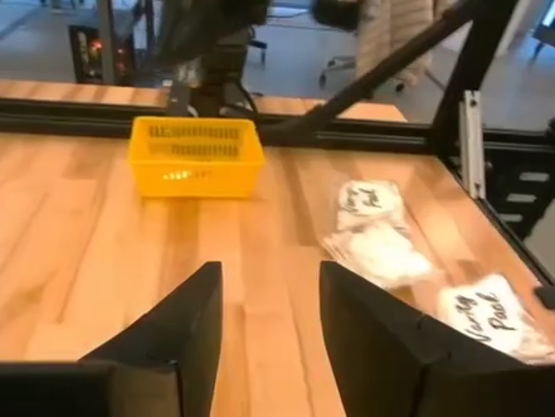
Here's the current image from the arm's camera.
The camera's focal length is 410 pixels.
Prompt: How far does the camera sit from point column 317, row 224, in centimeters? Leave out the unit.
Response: 48.2

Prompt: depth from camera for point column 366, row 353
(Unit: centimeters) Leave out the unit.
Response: 7.8

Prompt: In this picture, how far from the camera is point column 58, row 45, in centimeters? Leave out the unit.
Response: 303.2

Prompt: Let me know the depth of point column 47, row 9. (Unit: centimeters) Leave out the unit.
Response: 373.0

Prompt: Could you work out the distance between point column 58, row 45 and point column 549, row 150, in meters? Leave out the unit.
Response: 3.396

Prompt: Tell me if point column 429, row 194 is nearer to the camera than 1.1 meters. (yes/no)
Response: Yes

